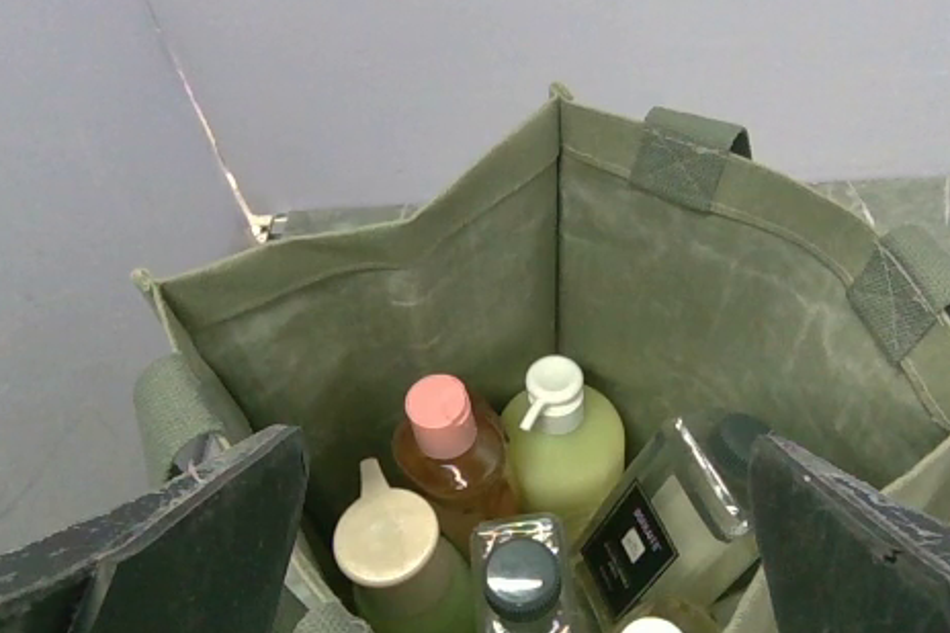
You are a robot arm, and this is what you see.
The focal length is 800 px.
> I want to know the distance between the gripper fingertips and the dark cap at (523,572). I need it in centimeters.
21.4 centimeters, roughly.
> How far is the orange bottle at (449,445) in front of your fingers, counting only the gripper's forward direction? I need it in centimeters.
Approx. 13.1 centimeters.
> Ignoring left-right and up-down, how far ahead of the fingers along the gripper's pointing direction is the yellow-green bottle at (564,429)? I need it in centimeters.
16.9 centimeters from the fingertips.
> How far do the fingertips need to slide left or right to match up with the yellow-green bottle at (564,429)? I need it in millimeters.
About 14 millimeters right.
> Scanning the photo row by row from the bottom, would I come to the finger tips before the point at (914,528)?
No.
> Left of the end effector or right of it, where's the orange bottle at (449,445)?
Easy: left.
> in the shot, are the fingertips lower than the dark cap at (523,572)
No.
